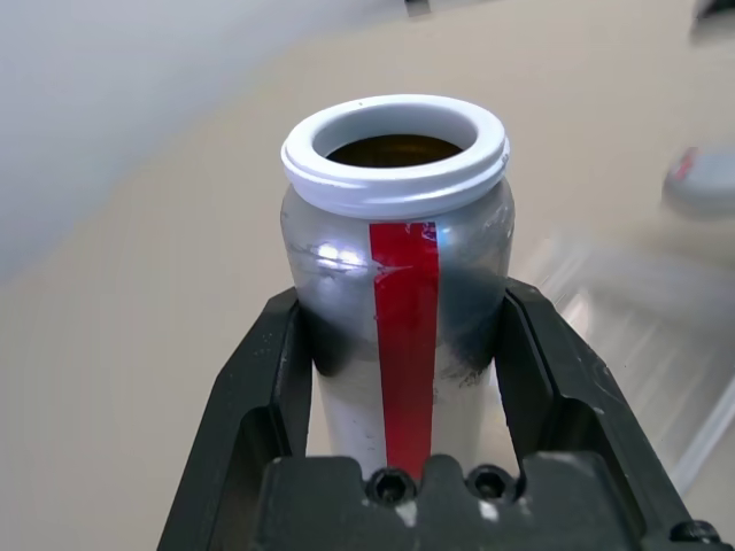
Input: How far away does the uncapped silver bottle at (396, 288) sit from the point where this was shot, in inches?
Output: Maybe 3.2 in.
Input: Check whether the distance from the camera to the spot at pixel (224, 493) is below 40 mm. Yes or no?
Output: no
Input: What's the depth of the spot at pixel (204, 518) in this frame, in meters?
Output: 0.062 m, roughly.
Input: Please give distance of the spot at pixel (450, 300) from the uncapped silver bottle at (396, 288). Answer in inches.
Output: That's roughly 0.4 in.
